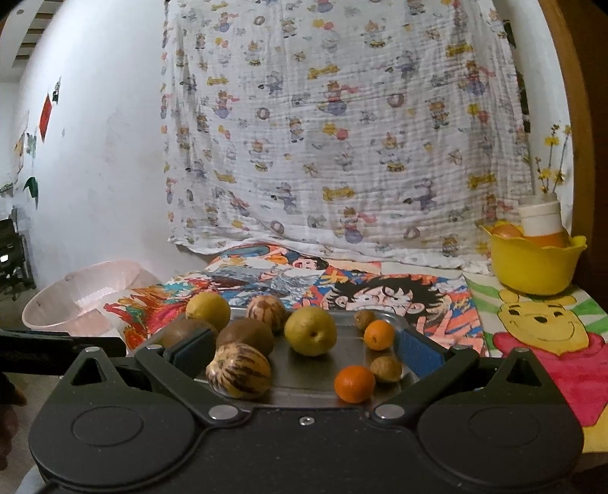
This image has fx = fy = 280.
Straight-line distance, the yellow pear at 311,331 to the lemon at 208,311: 133mm.
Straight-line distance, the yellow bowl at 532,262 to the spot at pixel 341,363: 337mm.
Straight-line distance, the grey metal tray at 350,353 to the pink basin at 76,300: 1267mm.
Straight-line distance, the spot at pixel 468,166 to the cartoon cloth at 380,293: 318mm.
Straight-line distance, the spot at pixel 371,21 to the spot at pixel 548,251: 586mm.
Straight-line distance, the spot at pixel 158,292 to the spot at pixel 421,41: 726mm.
